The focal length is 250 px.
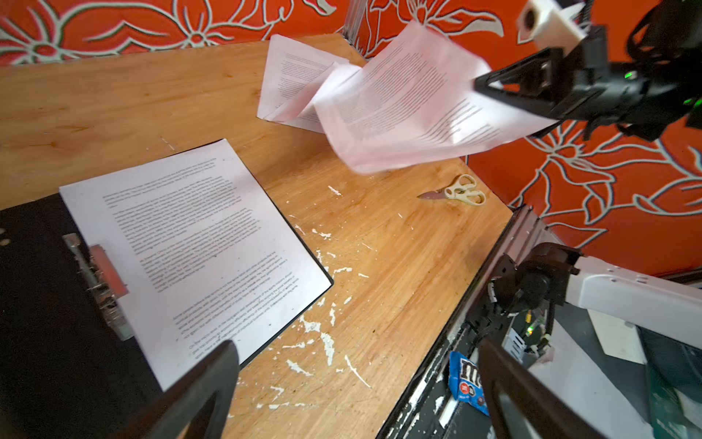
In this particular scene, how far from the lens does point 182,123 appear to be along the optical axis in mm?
420

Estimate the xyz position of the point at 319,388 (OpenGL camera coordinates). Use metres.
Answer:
(-0.047, -0.211, -0.312)

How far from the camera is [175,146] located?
0.396m

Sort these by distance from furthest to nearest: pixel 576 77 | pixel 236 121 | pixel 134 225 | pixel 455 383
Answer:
pixel 236 121 → pixel 455 383 → pixel 134 225 → pixel 576 77

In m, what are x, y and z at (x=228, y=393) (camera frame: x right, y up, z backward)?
(-0.046, -0.062, -0.089)

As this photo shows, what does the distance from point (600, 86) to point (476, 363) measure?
0.383 meters

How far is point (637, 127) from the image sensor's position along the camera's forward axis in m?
0.272

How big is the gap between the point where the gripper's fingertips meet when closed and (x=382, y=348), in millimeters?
304

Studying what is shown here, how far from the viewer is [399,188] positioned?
1.737ft

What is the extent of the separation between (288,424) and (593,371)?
577 millimetres

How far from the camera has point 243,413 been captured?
276mm

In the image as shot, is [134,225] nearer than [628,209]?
Yes

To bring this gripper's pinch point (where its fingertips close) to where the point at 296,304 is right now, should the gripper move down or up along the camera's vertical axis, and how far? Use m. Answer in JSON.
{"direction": "down", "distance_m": 0.072}

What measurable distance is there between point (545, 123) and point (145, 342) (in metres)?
0.497

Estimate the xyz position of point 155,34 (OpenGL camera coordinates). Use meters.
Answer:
(-0.391, 0.319, -0.477)

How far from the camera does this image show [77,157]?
1.110ft

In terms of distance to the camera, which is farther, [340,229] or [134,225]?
[340,229]

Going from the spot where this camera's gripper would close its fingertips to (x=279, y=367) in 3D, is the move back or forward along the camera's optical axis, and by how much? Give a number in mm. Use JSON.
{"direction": "forward", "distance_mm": 214}

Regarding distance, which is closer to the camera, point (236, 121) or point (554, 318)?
point (236, 121)

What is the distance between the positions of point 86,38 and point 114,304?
1.442 feet

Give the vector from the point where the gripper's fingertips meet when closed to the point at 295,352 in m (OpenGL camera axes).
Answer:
(-0.079, -0.122, -0.228)

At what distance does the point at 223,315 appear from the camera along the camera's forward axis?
0.309m

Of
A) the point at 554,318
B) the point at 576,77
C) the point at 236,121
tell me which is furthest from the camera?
the point at 554,318

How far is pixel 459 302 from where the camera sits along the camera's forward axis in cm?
44.6

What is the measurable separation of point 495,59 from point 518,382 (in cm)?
70.0

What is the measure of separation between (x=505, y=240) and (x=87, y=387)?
0.700 m

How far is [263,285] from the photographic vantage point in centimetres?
34.2
